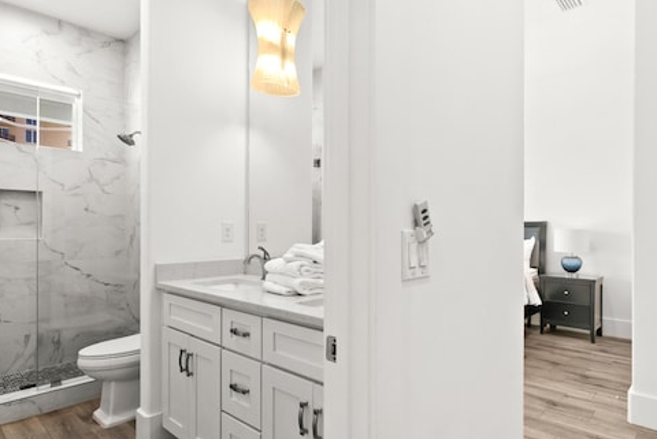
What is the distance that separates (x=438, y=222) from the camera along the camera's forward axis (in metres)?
1.12

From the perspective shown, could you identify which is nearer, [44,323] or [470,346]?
[470,346]

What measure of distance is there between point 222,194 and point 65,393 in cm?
166

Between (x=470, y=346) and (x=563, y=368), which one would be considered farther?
(x=563, y=368)

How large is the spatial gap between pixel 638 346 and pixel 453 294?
6.01ft

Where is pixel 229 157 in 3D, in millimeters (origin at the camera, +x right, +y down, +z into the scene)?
(-590, -365, 2669)

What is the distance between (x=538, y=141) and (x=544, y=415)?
3.25m

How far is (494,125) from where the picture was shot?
54.2 inches

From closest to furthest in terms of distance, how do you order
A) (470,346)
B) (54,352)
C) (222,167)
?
(470,346) < (222,167) < (54,352)

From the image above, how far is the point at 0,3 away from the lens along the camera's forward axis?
10.8ft

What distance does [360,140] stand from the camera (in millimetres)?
943

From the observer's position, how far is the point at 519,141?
1545 millimetres

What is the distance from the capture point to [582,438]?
2126 mm

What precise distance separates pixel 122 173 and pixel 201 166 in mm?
1474

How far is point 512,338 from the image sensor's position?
1.48 meters

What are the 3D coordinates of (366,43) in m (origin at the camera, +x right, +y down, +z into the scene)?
(0.08, -0.37, 0.94)

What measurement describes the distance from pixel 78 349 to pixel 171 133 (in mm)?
1936

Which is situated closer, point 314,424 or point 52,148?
point 314,424

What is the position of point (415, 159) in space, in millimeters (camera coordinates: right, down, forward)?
(213, -145, 1046)

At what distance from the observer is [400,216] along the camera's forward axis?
1000 millimetres

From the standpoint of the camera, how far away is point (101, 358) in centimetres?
248

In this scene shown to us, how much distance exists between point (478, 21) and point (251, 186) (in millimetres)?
1753

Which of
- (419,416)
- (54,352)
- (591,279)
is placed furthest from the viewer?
(591,279)
